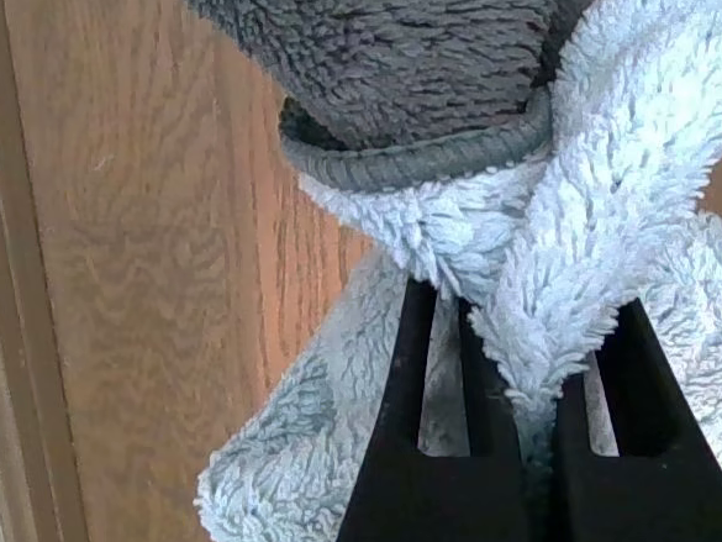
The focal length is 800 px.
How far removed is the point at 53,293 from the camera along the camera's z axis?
1.808ft

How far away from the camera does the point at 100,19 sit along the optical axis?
467mm

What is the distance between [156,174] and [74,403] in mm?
191

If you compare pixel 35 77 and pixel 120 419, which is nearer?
pixel 35 77

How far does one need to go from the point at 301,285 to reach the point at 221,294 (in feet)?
0.177

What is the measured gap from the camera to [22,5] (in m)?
0.468

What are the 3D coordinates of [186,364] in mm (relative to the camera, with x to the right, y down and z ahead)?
(-118, 64, 566)

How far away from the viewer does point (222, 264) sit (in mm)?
527

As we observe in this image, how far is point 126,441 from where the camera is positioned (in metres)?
0.602

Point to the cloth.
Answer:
(515, 129)

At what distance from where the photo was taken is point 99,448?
0.607 m

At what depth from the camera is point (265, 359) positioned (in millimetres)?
557

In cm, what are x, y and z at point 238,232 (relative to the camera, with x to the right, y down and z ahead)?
(-7.6, -2.5, 51.6)

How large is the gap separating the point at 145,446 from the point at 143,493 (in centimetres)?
4.5

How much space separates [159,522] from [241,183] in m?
0.291

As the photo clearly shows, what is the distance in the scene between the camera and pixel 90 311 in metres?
0.555
